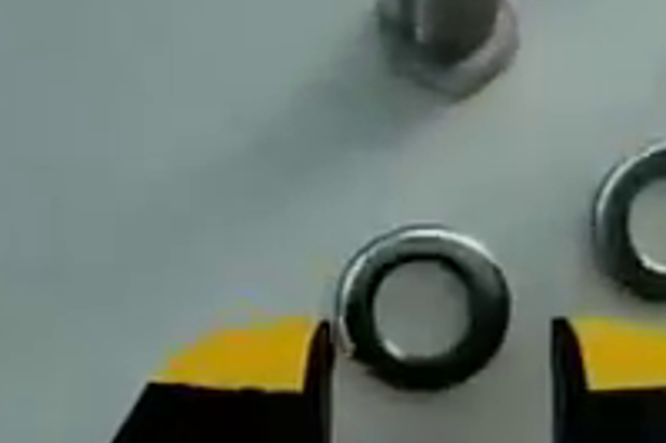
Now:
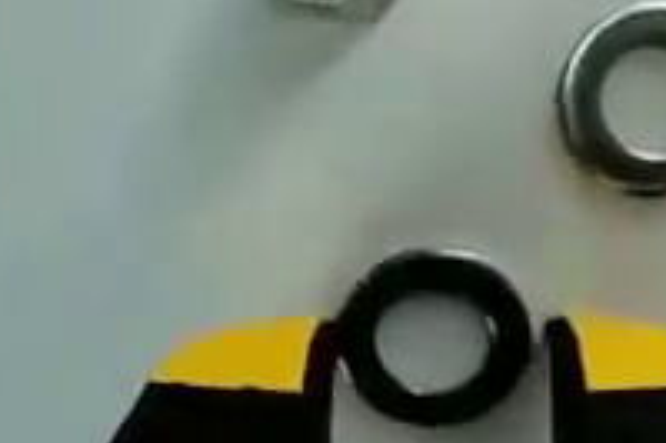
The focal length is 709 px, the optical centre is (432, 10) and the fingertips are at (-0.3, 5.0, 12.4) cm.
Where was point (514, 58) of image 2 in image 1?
[565, 160]
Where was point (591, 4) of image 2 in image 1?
[639, 132]
